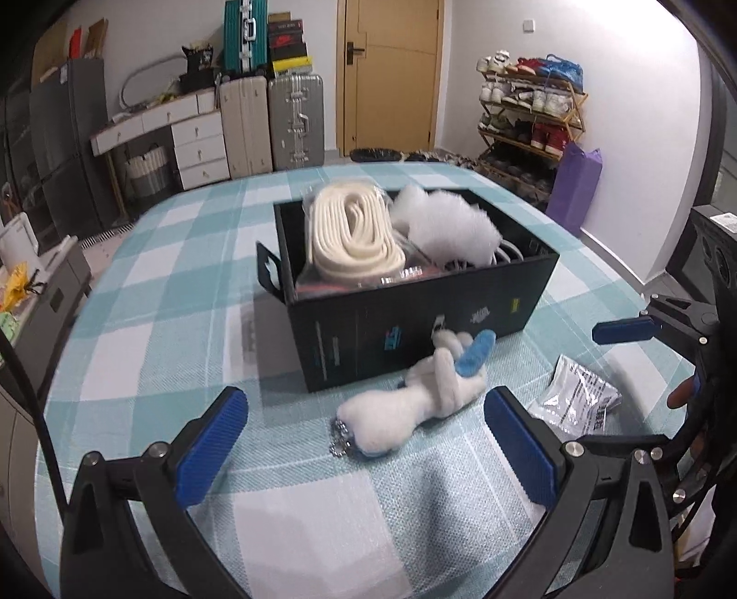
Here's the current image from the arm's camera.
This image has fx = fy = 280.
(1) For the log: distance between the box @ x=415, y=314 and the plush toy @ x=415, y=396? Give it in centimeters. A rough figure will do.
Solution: Approximately 4 centimeters
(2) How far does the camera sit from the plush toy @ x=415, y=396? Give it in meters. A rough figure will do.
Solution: Approximately 0.14 meters
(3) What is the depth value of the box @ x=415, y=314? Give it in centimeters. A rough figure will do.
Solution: Approximately 14 centimeters
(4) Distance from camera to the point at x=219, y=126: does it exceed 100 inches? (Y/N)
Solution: N
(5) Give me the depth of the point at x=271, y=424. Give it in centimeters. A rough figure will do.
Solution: Approximately 15 centimeters
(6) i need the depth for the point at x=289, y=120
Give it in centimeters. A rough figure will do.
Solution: Approximately 143 centimeters
